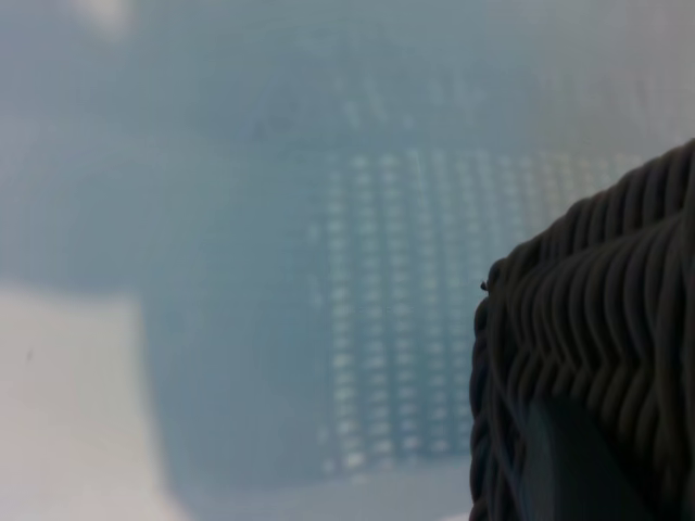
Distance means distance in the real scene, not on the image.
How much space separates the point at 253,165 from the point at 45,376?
102mm

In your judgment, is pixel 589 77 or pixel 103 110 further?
pixel 589 77

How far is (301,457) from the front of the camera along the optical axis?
225mm

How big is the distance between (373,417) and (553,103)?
0.579 ft

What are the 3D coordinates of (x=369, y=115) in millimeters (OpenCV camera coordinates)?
(7, -56, 240)

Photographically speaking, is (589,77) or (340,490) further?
(589,77)

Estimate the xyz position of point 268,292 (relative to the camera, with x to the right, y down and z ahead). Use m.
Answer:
(-0.034, 0.018, 0.220)

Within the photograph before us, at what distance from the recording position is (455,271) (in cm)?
25.7

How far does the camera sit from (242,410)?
8.46 inches

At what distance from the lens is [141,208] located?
0.657ft

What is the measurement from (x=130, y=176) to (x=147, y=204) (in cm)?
1.1

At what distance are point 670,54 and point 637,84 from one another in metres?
0.034

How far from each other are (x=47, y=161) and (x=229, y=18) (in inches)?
3.32

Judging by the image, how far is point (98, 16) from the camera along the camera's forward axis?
0.196 meters

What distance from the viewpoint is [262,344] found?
0.716 feet

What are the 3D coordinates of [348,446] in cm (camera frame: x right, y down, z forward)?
(-0.3, 8.3, 23.3)

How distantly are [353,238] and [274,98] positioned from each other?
0.065m

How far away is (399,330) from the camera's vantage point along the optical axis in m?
0.244

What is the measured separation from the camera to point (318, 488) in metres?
0.228

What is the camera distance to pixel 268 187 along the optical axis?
0.723 ft

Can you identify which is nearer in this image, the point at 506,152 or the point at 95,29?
the point at 95,29
